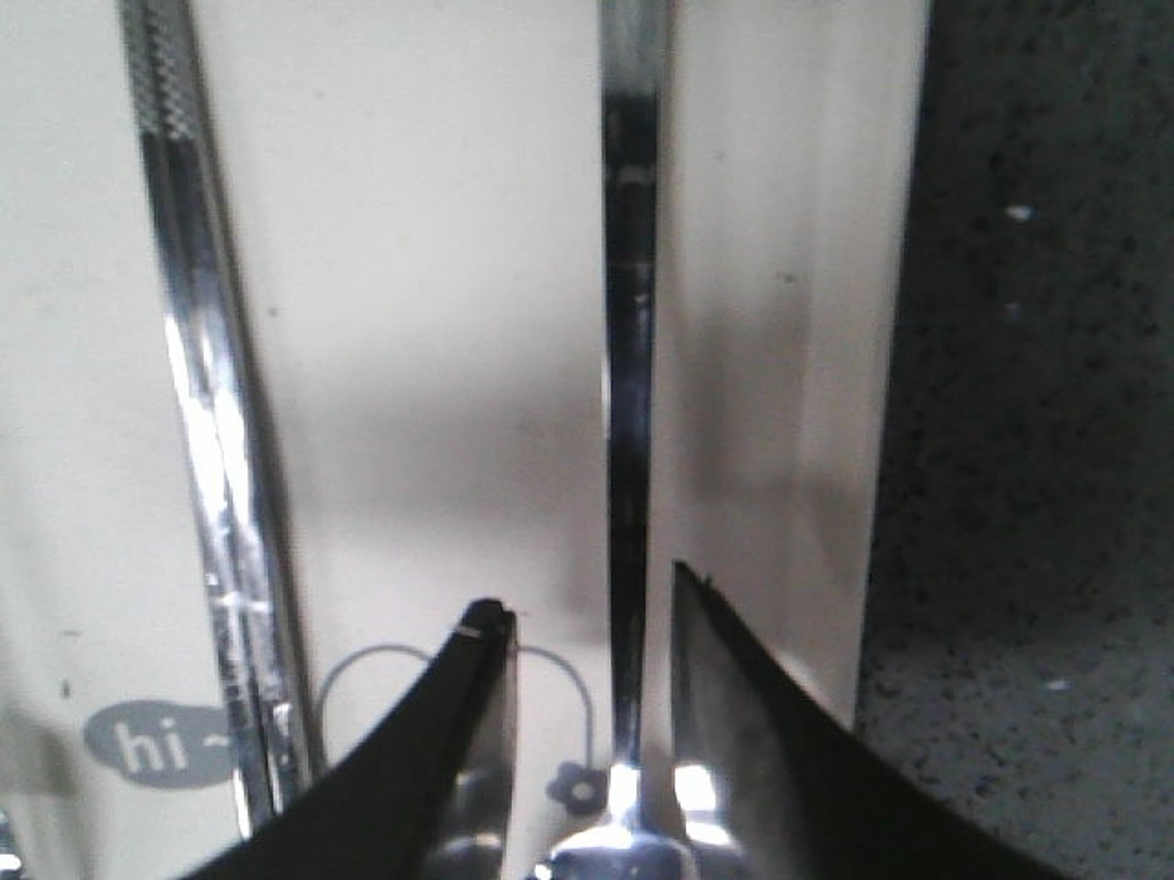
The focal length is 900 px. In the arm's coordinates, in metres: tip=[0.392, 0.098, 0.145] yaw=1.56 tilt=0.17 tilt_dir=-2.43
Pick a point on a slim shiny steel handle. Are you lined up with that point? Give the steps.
Slim shiny steel handle: at (206, 347)
Going straight down, the gripper lands at: (621, 579)
Gap right in the picture ~ -0.061 m
Gap up in the picture ~ 0.038 m
Picture right, in the arm's axes = (cos(yaw), sin(yaw)) = (cos(1.56), sin(1.56)) = (0.011, 1.000)
Picture up, in the arm's axes = (-sin(yaw), cos(yaw)) = (-1.000, 0.011)
Move = gap right * picture right + gap up * picture up = -0.061 * (0.011, 1.000) + 0.038 * (-1.000, 0.011) = (-0.039, -0.061) m
Goal = tip + move = (0.392, 0.098) + (-0.039, -0.061) = (0.353, 0.037) m
Length of the move = sqrt((-0.039)**2 + (-0.061)**2) = 0.072 m
Lined up (within 0.02 m)? 0.072 >= 0.02, so no
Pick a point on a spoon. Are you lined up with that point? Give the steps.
Spoon: at (620, 847)
Going straight down, the gripper lands at: (621, 579)
Gap right in the picture ~ -0.001 m
Gap up in the picture ~ -0.050 m
Picture right, in the arm's axes = (cos(yaw), sin(yaw)) = (cos(1.56), sin(1.56)) = (0.011, 1.000)
Picture up, in the arm's axes = (-sin(yaw), cos(yaw)) = (-1.000, 0.011)
Move = gap right * picture right + gap up * picture up = -0.001 * (0.011, 1.000) + (-0.050) * (-1.000, 0.011) = (0.050, -0.002) m
Goal = tip + move = (0.392, 0.098) + (0.050, -0.002) = (0.442, 0.096) m
Length of the move = sqrt(0.050**2 + (-0.002)**2) = 0.050 m
Lined up (within 0.02 m)? 0.050 >= 0.02, so no
